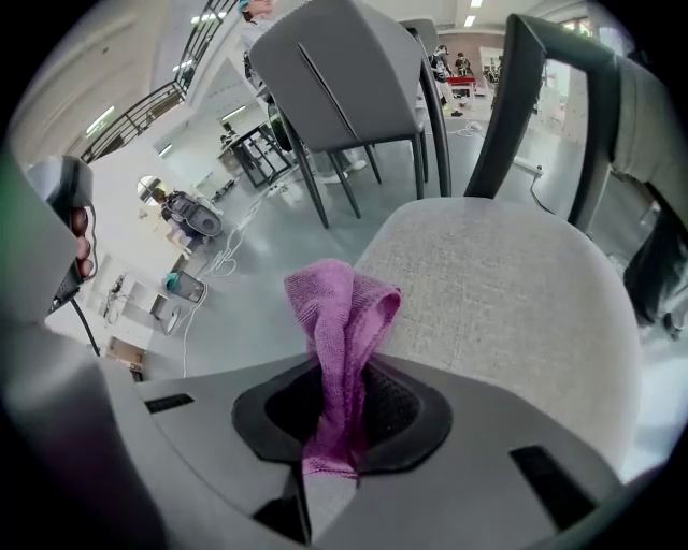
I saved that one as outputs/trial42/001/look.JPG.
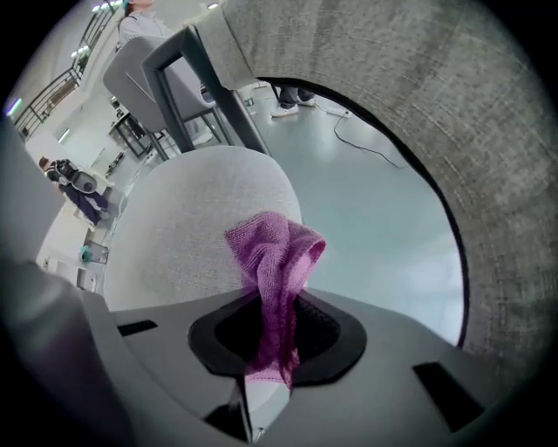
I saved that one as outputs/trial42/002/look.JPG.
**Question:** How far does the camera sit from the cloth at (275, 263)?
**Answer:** 3.4in.

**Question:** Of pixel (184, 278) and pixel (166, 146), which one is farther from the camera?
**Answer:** Pixel (166, 146).

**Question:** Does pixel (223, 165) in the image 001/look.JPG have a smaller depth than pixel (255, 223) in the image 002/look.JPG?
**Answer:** No.

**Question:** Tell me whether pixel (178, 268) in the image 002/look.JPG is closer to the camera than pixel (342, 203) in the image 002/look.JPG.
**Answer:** Yes.

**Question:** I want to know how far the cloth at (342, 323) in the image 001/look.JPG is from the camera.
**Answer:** 3.4in.

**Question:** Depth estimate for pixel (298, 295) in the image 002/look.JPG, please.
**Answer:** 3.2in.

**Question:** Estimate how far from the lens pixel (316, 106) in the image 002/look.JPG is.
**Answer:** 41.4in.

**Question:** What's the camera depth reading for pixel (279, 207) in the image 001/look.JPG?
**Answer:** 54.1in.

